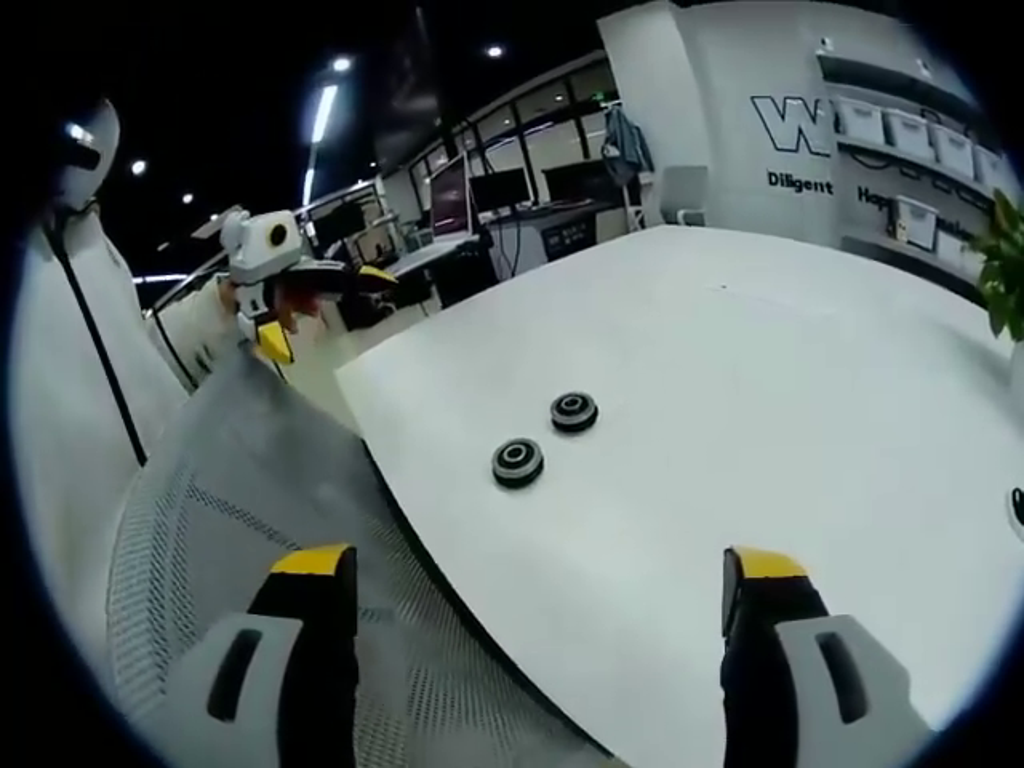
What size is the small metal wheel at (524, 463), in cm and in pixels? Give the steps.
Real size ≈ 4.3 cm
Edge pixels: (492, 463), (543, 463)
Apparent size = 543 − 492 = 51 px
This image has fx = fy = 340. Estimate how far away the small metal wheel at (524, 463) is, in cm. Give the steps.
Distance = focal length × real size / apparent size = 340 × 4.3 / 51 = 28.7 cm
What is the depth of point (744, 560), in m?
0.081
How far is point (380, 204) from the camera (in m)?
4.688
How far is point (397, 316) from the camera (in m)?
3.561
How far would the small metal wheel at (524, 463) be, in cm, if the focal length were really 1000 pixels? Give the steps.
Distance = focal length × real size / apparent size = 1000 × 4.3 / 51 = 84.3 cm
